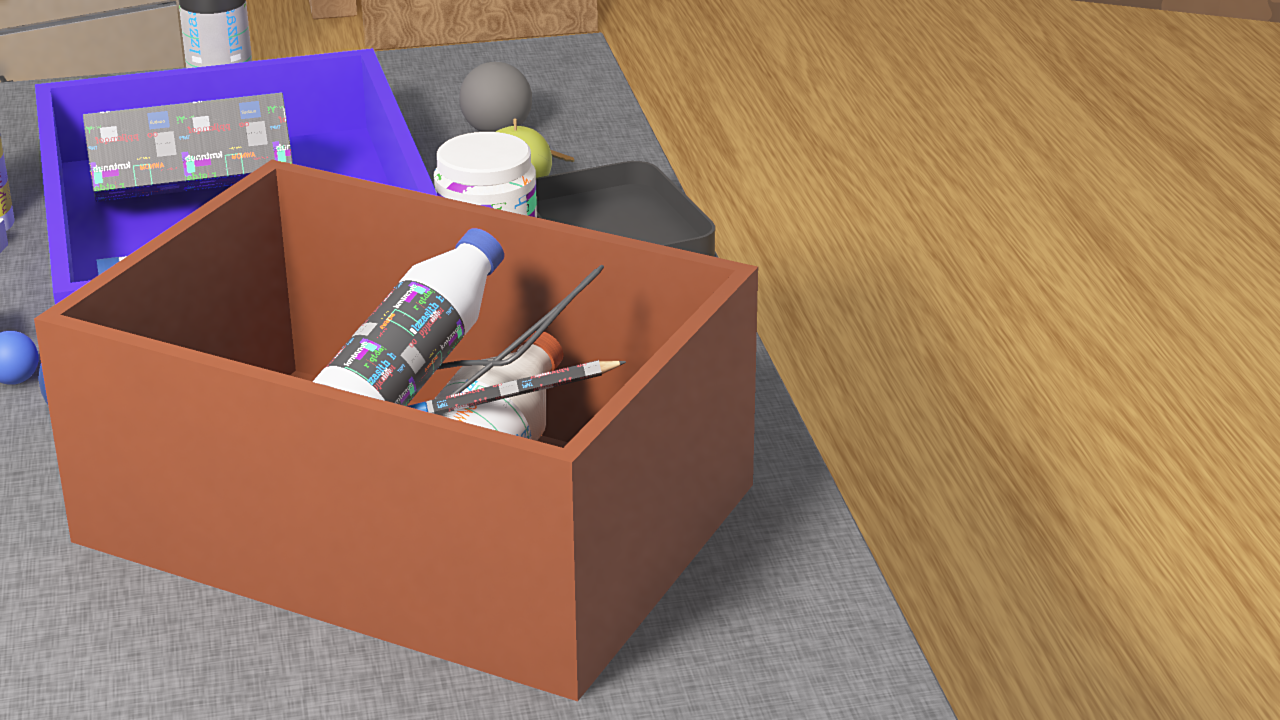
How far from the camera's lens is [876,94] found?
13.219 ft

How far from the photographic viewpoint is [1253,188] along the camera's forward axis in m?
3.681

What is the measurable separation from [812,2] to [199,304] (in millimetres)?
3067

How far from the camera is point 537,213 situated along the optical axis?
182.4cm

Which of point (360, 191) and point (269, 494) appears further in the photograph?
point (360, 191)

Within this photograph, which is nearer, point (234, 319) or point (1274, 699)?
point (234, 319)

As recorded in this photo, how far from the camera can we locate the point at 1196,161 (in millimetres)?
3773

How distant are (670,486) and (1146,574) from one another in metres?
1.505

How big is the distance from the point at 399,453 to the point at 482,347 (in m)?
0.277

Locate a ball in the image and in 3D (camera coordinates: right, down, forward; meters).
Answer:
[495, 97], at (-0.130, -0.236, 1.974)

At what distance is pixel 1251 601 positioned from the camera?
8.812ft

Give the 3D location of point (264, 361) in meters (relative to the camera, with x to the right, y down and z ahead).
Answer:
(-0.274, 0.001, 1.604)

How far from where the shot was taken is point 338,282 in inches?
62.41

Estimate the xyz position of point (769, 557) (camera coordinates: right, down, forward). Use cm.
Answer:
(8.5, 12.9, 144.0)

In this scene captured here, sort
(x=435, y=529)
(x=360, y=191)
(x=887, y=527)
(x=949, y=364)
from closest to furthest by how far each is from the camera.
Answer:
(x=435, y=529) < (x=360, y=191) < (x=887, y=527) < (x=949, y=364)

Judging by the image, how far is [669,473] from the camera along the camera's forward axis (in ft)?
4.483

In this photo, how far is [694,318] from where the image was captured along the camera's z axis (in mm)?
1369

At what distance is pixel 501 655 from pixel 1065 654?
55.61 inches
